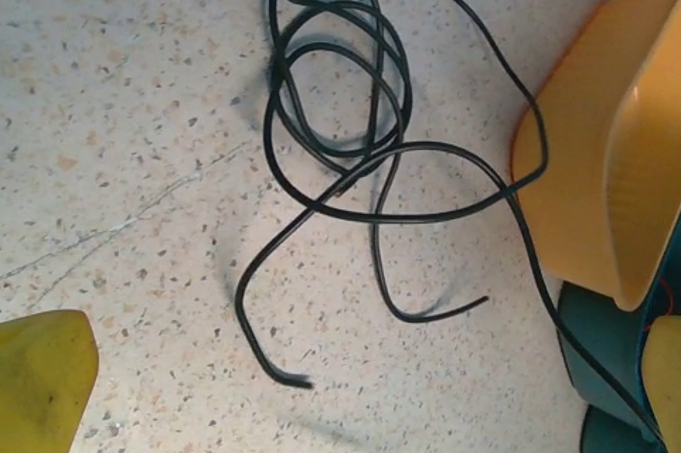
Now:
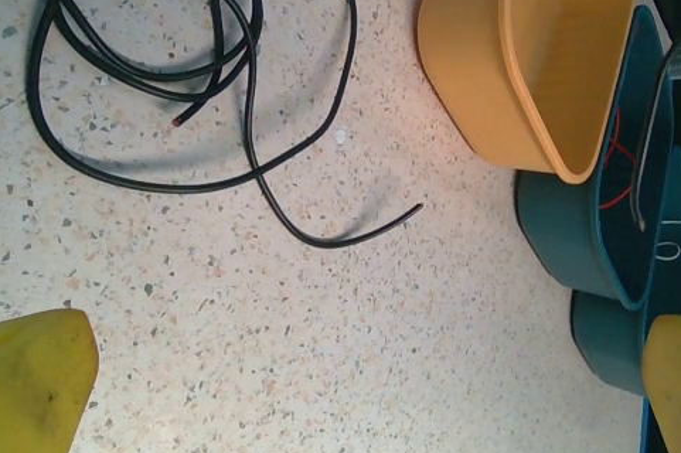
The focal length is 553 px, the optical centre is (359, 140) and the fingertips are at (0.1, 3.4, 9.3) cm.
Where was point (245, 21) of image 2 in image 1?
[399, 111]
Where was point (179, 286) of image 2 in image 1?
[294, 334]
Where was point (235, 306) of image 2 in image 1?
[329, 360]
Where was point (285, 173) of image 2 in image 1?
[390, 250]
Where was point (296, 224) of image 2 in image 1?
[390, 295]
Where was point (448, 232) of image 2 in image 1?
[499, 327]
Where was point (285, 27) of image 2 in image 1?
[418, 125]
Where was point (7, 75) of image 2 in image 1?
[225, 136]
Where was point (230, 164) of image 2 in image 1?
[354, 235]
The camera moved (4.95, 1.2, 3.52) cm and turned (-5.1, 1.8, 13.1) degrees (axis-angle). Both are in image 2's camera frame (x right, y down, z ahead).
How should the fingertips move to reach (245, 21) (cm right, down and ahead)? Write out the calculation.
Same point in image 1: (399, 111)
Lens distortion: small
Without the rotation = (399, 111) rotated by (5.1, -1.8, -13.1) degrees = (369, 55)
Parallax in x = 369 - 245 = 124 px
Pixels from centre = 369 - 359 = 10 px
Depth = (focal length * move right - pixels from centre * move ahead) / parallax = (553 * 4.95 - 10 * 3.52) / 124 = (2737.35 - 35.2) / 124 = 2702.15 / 124 = 21.8 cm
Right of the camera = (x - centre x) * depth / focal length = (245 - 359) * 21.8 / 553 = -4.5 cm
Down from the camera = (y - centre y) * depth / focal length = (21 - 140) * 21.8 / 553 = -4.7 cm
From the fingertips = (right, down, depth) - fingertips = (-4.5, -4.7, 21.8) - (0.1, 3.4, 9.3) = (-4.6, -8.1, 12.5) cm
If I closed now, would that point be between the fingertips? no
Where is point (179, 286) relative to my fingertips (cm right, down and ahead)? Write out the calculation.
Same point in image 1: (294, 334)
Lens distortion: small
Without the rotation = (294, 334) rotated by (5.1, -1.8, -13.1) degrees = (318, 292)
Parallax in x = 318 - 179 = 139 px
Pixels from centre = 318 - 359 = -41 px
Depth = (focal length * move right - pixels from centre * move ahead) / parallax = (553 * 4.95 - (-41) * 3.52) / 139 = (2737.35 - (-144.32)) / 139 = 2881.67 / 139 = 20.7 cm
Right of the camera = (x - centre x) * depth / focal length = (179 - 359) * 20.7 / 553 = -6.7 cm
Down from the camera = (y - centre y) * depth / focal length = (286 - 140) * 20.7 / 553 = 5.5 cm
From the fingertips = (right, down, depth) - fingertips = (-6.7, 5.5, 20.7) - (0.1, 3.4, 9.3) = (-6.8, 2.1, 11.4) cm
If I closed now, would that point be between the fingertips? no
